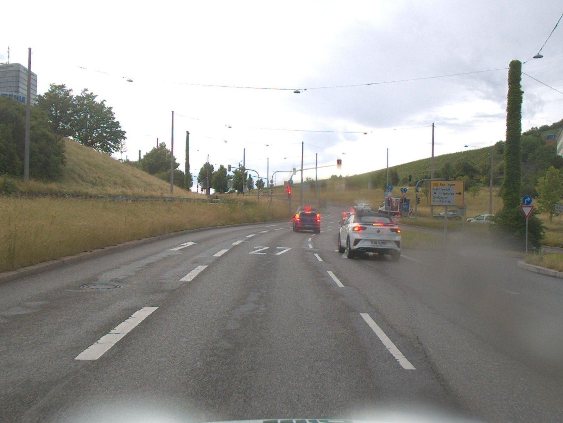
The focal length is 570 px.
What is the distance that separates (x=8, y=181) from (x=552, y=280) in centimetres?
3687

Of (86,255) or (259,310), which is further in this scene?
(86,255)

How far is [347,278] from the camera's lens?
43.3ft

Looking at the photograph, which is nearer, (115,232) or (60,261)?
(60,261)

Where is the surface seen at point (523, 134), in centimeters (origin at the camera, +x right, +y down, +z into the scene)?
(1585, -483, 3728)

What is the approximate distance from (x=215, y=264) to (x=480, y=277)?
22.6ft

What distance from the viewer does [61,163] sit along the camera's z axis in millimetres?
51734

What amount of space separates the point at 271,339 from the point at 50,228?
8.72 meters

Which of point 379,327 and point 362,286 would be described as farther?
point 362,286

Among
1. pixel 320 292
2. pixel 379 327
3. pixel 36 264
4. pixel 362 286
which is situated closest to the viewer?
pixel 379 327

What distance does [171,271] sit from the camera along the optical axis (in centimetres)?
1347

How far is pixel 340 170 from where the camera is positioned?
6186 cm

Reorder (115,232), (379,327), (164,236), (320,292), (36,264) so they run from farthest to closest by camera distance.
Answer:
(164,236) > (115,232) > (36,264) > (320,292) > (379,327)

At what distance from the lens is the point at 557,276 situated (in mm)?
16058

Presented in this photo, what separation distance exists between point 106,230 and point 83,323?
1072 cm

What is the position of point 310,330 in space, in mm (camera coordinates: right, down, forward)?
(385, 1474, 7412)

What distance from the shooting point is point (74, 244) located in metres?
15.2

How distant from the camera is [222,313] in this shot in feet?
27.4

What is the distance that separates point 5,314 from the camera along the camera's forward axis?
25.7ft

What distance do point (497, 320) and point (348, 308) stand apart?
222 cm

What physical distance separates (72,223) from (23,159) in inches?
1362

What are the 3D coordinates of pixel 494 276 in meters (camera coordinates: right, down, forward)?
(5.74, 1.65, 15.32)

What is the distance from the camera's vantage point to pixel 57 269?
1319 cm
